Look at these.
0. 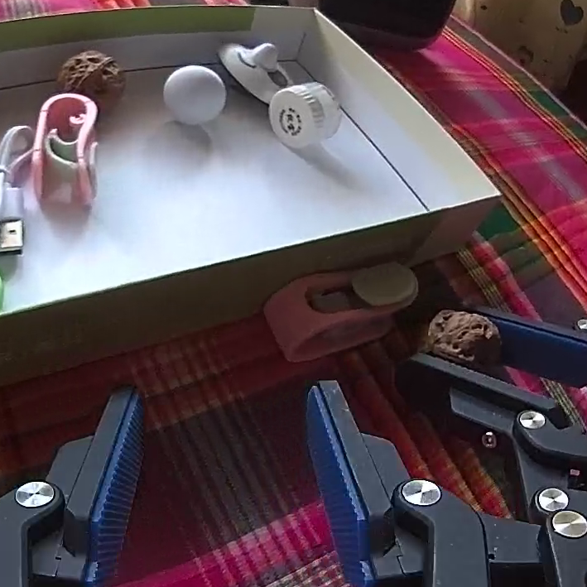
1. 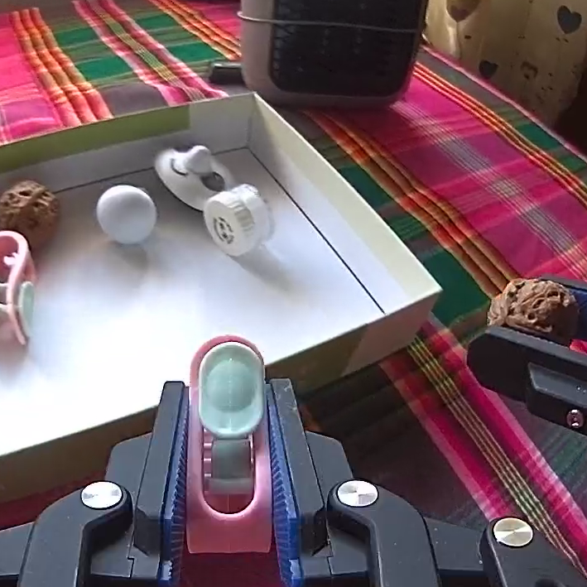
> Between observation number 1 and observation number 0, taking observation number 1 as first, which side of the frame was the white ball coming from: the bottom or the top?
The bottom
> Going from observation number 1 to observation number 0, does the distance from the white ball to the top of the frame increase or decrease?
Decrease
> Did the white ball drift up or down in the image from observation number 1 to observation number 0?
Up
